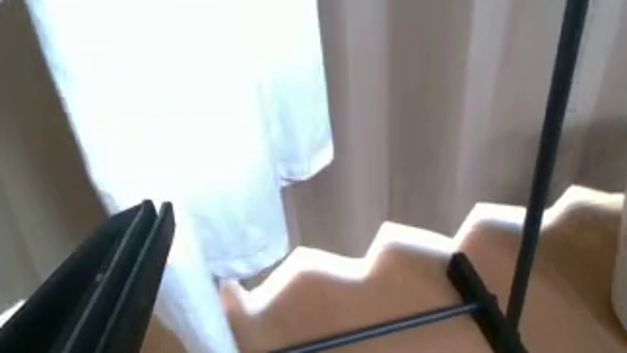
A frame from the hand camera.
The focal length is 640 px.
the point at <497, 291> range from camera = 1093 millimetres
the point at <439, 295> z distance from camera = 1090 millimetres
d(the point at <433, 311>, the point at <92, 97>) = 754 millimetres
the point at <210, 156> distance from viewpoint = 612 millimetres
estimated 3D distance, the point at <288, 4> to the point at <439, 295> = 602 millimetres
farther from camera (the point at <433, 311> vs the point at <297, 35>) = the point at <433, 311>
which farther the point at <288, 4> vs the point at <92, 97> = the point at <288, 4>
